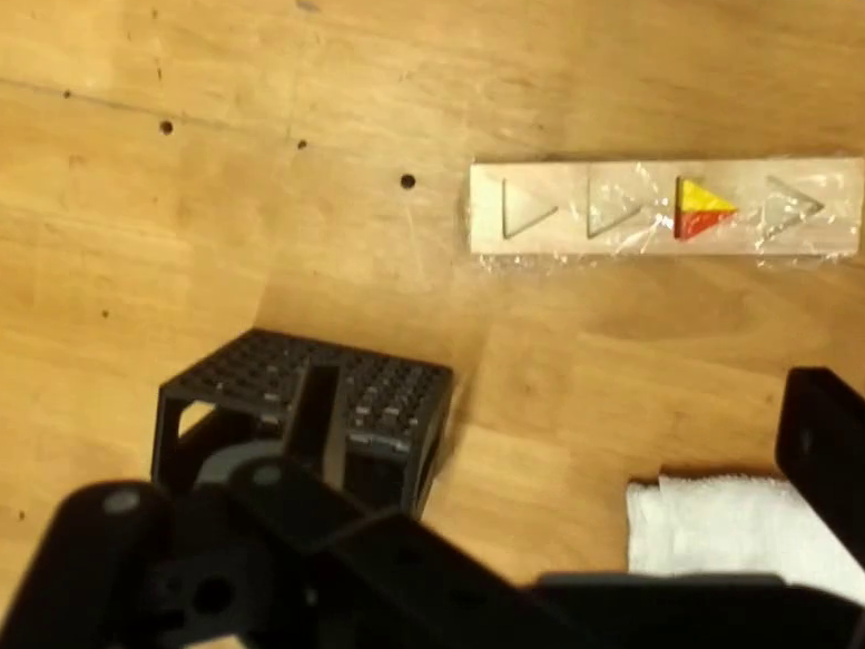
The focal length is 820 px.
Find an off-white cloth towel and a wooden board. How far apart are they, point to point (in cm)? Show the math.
Off-white cloth towel: pixel (731, 523), depth ≈ 48.7 cm
Wooden board: pixel (548, 208), depth ≈ 47.6 cm
Offset across the image ≈ 21.8 cm
Depth offset = 48.7 − 47.6 = 1.1 cm
Total distance = √(offset across the image² + depth offset²) = √(21.8² + 1.1²) = 21.8 cm
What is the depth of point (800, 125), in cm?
46.1
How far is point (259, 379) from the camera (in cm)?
42.9
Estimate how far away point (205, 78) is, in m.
0.511
